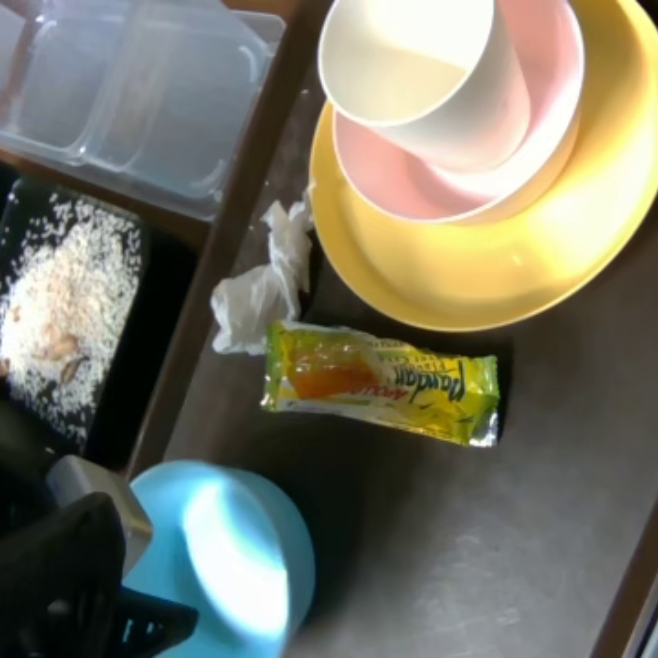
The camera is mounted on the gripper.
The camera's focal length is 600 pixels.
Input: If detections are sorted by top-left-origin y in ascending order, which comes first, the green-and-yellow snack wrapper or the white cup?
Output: the white cup
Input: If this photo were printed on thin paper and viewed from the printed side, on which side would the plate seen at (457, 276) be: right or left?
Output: right
